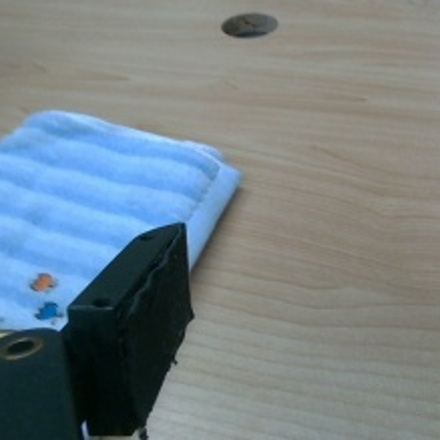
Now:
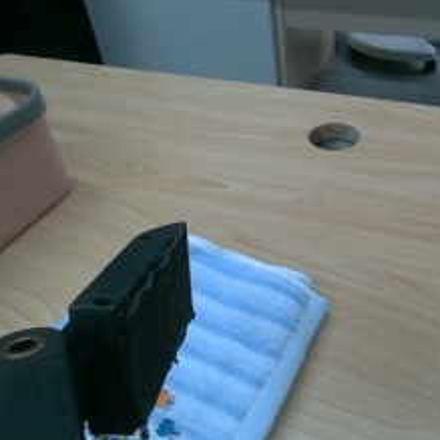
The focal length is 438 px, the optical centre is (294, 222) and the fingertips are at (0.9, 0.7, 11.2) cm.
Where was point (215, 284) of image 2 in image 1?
[109, 164]
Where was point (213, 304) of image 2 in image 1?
[107, 184]
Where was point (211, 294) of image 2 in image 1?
[104, 174]
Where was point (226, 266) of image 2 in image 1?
[121, 144]
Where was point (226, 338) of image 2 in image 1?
[121, 216]
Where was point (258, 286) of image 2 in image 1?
[157, 159]
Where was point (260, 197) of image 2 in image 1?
[166, 86]
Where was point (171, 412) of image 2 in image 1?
[54, 295]
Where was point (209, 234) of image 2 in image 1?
[103, 115]
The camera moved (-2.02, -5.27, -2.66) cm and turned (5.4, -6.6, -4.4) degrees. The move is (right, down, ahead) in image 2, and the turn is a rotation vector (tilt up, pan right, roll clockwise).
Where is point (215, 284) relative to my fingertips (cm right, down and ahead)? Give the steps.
Match in image 1: (109, 164)
Lens distortion: small
Without the rotation = (109, 164) rotated by (-5.4, 6.6, 4.4) degrees = (170, 196)
Parallax in y = 196 - 284 = -88 px
Pixels from centre = 196 - 222 = -26 px
Depth = (focal length * move down - pixels from centre * move ahead) / parallax = (438 * (-5.27) - (-26) * (-2.66)) / (-88) = (-2308.26 - 69.16) / (-88) = -2377.42 / (-88) = 27.0 cm
Right of the camera = (x - centre x) * depth / focal length = (215 - 294) * 27.0 / 438 = -4.9 cm
Down from the camera = (y - centre y) * depth / focal length = (284 - 222) * 27.0 / 438 = 3.8 cm
From the fingertips = (right, down, depth) - fingertips = (-4.9, 3.8, 27.0) - (0.9, 0.7, 11.2) = (-5.8, 3.1, 15.8) cm
Between the fingers? no
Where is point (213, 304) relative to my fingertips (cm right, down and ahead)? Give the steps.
Match in image 1: (107, 184)
Lens distortion: small
Without the rotation = (107, 184) rotated by (-5.4, 6.6, 4.4) degrees = (167, 214)
Parallax in y = 214 - 304 = -90 px
Pixels from centre = 214 - 222 = -8 px
Depth = (focal length * move down - pixels from centre * move ahead) / parallax = (438 * (-5.27) - (-8) * (-2.66)) / (-90) = (-2308.26 - 21.28) / (-90) = -2329.54 / (-90) = 25.9 cm
Right of the camera = (x - centre x) * depth / focal length = (213 - 294) * 25.9 / 438 = -4.8 cm
Down from the camera = (y - centre y) * depth / focal length = (304 - 222) * 25.9 / 438 = 4.8 cm
From the fingertips = (right, down, depth) - fingertips = (-4.8, 4.8, 25.9) - (0.9, 0.7, 11.2) = (-5.7, 4.1, 14.7) cm
Between the fingers? no
